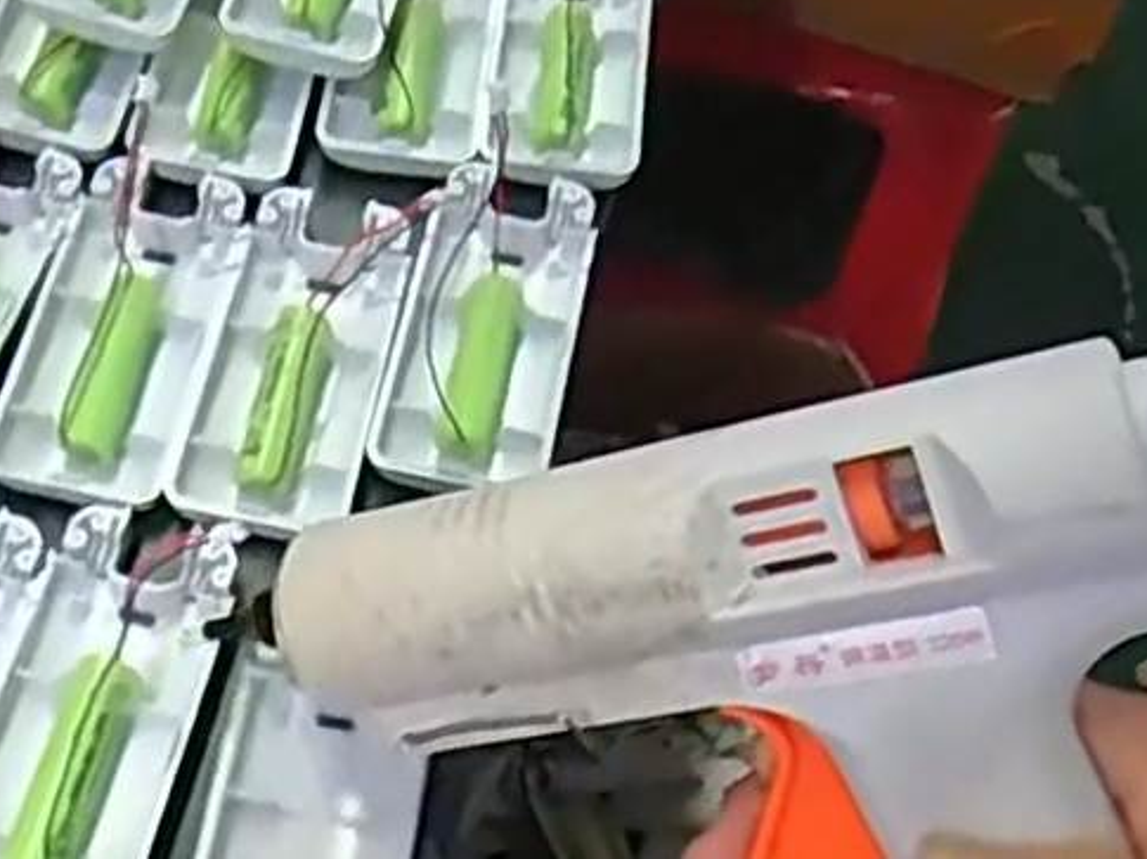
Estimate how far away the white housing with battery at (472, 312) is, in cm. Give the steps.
Edge pixels: (474, 167), (407, 485)
Actual span ≈ 8.6 cm
Apparent span = √((474 - 407)² + (485 - 167)²) = 325 px
Focal length ≈ 1510 px
Distance from the camera = focal length · actual span / apparent span = 1510 · 8.6 / 325 = 40.0 cm
